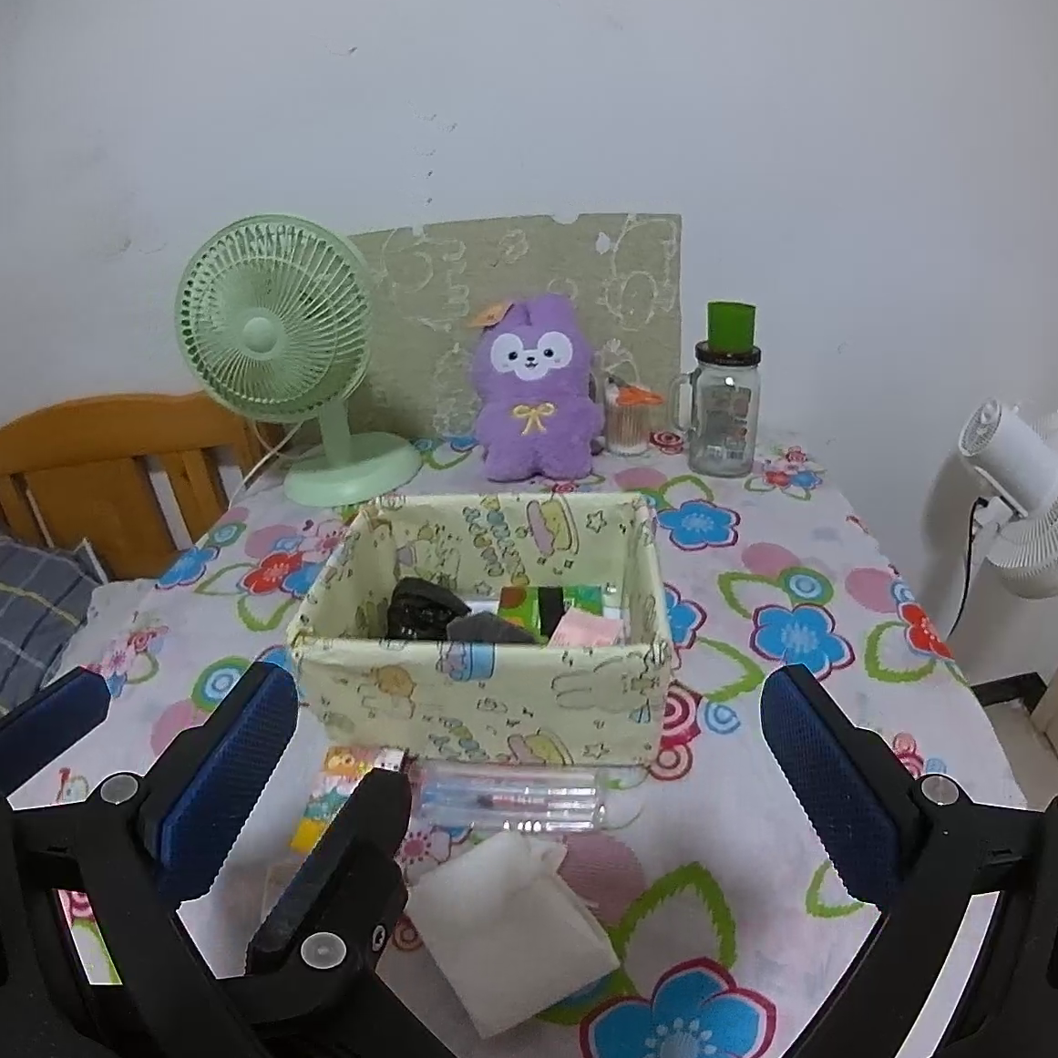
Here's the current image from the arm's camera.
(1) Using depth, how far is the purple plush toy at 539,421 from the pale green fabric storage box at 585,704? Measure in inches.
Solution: About 14.9 inches, straight-line.
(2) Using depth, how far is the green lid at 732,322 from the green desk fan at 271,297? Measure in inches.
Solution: About 17.6 inches, straight-line.
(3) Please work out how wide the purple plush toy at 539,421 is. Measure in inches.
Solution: About 4.9 inches, judging by the image.
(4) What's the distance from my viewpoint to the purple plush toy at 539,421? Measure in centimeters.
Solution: Close to 59.0 centimeters.
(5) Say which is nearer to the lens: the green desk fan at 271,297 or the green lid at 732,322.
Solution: It's the green desk fan.
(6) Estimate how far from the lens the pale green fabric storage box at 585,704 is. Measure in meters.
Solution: It's roughly 0.262 meters from the lens.
